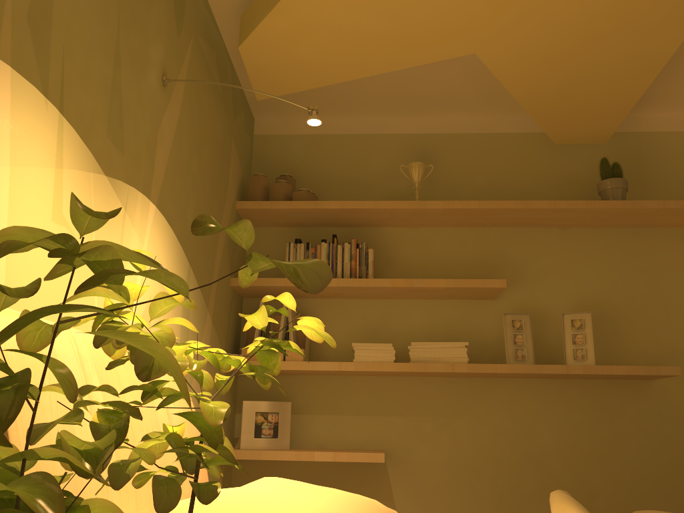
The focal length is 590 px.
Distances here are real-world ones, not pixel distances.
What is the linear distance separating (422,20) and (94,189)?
4.49ft

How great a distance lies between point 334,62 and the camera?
2.48m

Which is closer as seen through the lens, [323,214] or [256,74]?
[256,74]

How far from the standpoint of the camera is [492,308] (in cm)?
309

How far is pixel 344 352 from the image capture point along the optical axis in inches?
121

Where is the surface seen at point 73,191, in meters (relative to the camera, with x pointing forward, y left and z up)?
(1.39, 0.63, 0.15)

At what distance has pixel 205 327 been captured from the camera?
2.47 meters

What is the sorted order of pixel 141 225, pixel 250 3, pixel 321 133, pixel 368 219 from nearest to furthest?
pixel 141 225 < pixel 250 3 < pixel 368 219 < pixel 321 133

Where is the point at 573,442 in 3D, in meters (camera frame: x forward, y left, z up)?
(2.89, -1.13, -0.91)

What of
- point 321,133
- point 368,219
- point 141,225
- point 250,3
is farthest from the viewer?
point 321,133

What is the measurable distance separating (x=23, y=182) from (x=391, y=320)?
217 centimetres

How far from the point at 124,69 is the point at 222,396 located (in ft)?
5.26

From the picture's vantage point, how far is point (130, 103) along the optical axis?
67.1 inches

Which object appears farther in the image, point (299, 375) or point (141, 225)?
point (299, 375)

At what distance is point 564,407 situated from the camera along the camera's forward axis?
2.94 meters

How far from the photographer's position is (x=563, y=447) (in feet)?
9.48

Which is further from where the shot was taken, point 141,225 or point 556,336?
point 556,336

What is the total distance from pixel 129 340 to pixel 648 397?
3101 millimetres

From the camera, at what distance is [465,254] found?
10.4 ft

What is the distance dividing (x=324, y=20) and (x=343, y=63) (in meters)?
0.28

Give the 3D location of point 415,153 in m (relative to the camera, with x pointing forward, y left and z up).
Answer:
(3.35, -0.41, 0.58)

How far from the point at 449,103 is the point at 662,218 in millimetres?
1244

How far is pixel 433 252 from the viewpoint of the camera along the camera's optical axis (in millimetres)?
3189
